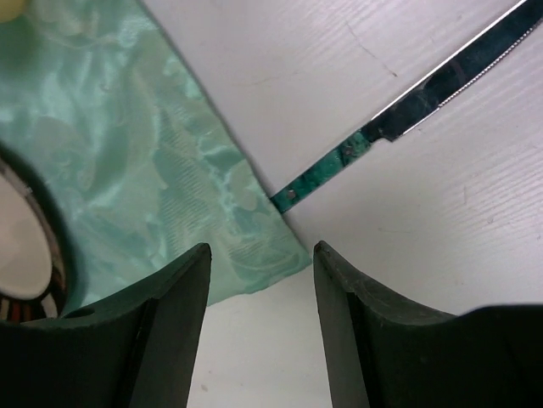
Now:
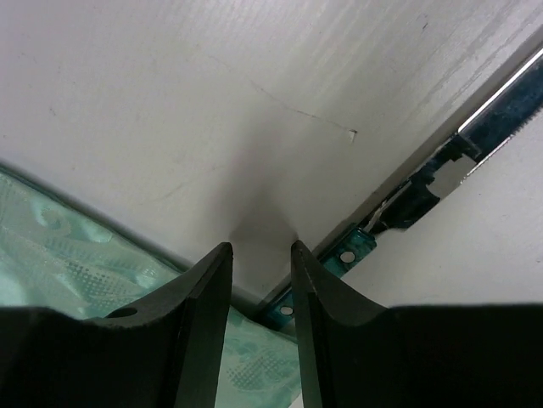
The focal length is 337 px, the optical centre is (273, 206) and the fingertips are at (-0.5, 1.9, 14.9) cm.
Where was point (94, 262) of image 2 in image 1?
[179, 117]
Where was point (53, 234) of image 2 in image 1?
[165, 83]
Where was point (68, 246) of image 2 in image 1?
[169, 96]
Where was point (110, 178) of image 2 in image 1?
[222, 57]
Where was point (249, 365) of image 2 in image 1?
[249, 246]
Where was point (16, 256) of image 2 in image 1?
[128, 95]
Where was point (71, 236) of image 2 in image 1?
[175, 88]
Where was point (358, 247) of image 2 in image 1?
[357, 144]
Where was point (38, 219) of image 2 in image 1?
[163, 68]
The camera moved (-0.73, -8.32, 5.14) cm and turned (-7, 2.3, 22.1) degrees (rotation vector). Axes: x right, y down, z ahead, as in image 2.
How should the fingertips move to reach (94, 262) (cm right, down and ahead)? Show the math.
Same point in image 1: (179, 117)
Lens distortion: small
With the camera's turn undone = (179, 117) rotated by (7, -2.3, -22.1) degrees = (125, 118)
Shift in y = 118 - 262 = -144 px
Pixels from centre = 118 - 206 = -88 px
Depth = (focal length × move down - pixels from centre × move ahead) / shift = (337 × (-8.32) - (-88) × 5.14) / (-144) = (-2803.84 - (-452.32)) / (-144) = -2351.52 / (-144) = 16.3 cm
Right of the camera = (x - centre x) × depth / focal length = (94 - 273) × 16.3 / 337 = -8.7 cm
Down from the camera = (y - centre y) × depth / focal length = (262 - 206) × 16.3 / 337 = 2.7 cm
Offset = (right, down, depth) - fingertips = (-8.7, 2.7, 16.3) - (-0.5, 1.9, 14.9) = (-8.2, 0.8, 1.4) cm
Between the fingers? no
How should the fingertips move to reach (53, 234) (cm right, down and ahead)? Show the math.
Same point in image 1: (165, 83)
Lens distortion: small
With the camera's turn undone = (165, 83) rotated by (7, -2.3, -22.1) degrees = (96, 89)
Shift in y = 89 - 234 = -145 px
Pixels from centre = 89 - 206 = -117 px
Depth = (focal length × move down - pixels from centre × move ahead) / shift = (337 × (-8.32) - (-117) × 5.14) / (-145) = (-2803.84 - (-601.38)) / (-145) = -2202.46 / (-145) = 15.2 cm
Right of the camera = (x - centre x) × depth / focal length = (53 - 273) × 15.2 / 337 = -9.9 cm
Down from the camera = (y - centre y) × depth / focal length = (234 - 206) × 15.2 / 337 = 1.3 cm
Offset = (right, down, depth) - fingertips = (-9.9, 1.3, 15.2) - (-0.5, 1.9, 14.9) = (-9.4, -0.6, 0.3) cm
Between the fingers? no
